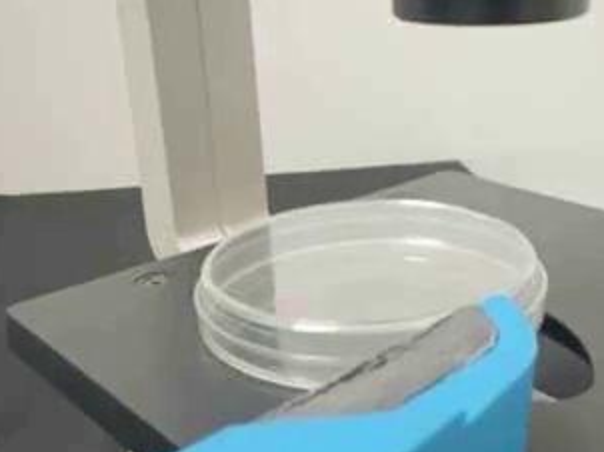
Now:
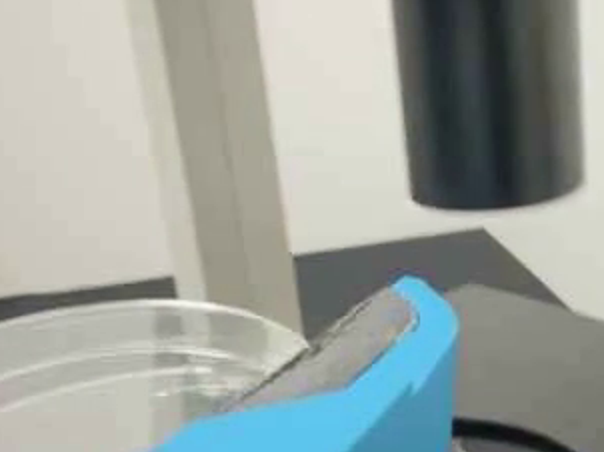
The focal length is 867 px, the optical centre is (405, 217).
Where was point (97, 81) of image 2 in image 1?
out of view
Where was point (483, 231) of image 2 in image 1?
[456, 161]
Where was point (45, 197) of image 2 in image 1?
[4, 94]
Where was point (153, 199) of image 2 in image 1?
[118, 105]
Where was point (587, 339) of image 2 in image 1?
[570, 222]
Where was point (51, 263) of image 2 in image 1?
[8, 163]
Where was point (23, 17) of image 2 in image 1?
out of view
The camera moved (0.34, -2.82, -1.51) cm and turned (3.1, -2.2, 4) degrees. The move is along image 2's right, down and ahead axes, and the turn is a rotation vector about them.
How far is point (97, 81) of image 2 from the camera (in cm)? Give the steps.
In image 1: out of view, so can't triangulate
Depth by eye ~ 90.5 cm
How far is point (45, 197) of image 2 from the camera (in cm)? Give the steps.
In image 1: (4, 94)
Lens distortion: small
Without the rotation = (4, 94) rotated by (-3.1, 2.2, -4) degrees = (40, 170)
Shift in y = 170 - 197 = -27 px
Pixels from centre = 170 - 217 = -47 px
Depth = (focal length * move down - pixels from centre * move ahead) / shift = (867 * (-2.82) - (-47) * (-1.51)) / (-27) = (-2444.94 - 70.97) / (-27) = -2515.91 / (-27) = 93.2 cm
